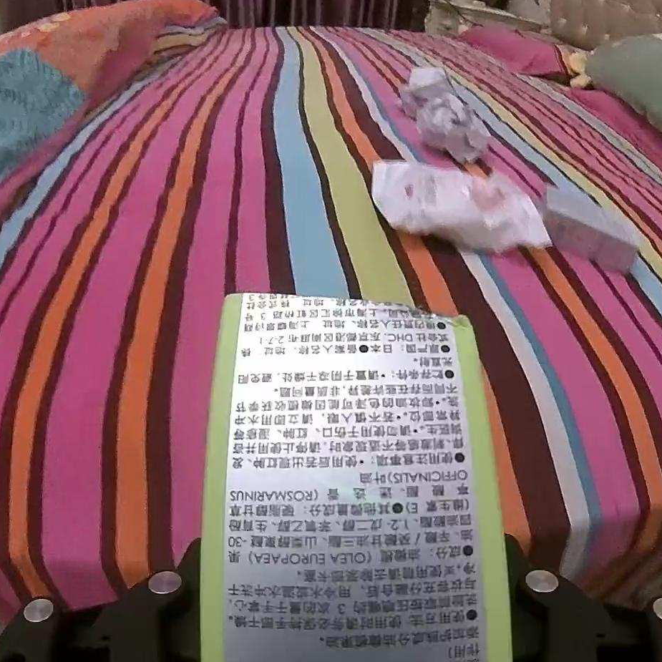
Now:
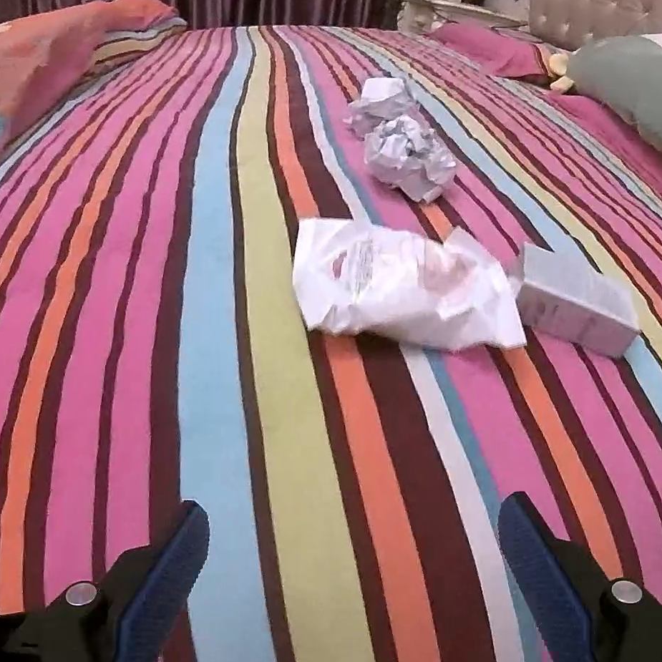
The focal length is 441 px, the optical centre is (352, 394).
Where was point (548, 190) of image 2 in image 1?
[567, 161]
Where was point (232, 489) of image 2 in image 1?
hidden
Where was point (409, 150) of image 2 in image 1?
[453, 120]
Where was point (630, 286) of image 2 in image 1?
[636, 229]
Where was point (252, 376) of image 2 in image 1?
[348, 257]
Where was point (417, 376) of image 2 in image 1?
[472, 266]
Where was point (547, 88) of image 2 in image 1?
[567, 85]
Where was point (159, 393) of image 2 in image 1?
[275, 266]
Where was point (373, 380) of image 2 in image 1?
[440, 265]
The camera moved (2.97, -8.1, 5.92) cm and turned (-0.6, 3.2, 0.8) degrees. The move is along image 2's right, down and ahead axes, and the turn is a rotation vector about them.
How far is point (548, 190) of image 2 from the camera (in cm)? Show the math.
Same point in image 1: (567, 161)
Lens distortion: too large to triangulate
Depth ≈ 38.7 cm
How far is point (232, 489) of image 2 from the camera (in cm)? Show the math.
Same point in image 1: hidden, so can't triangulate
Depth ≈ 17.7 cm
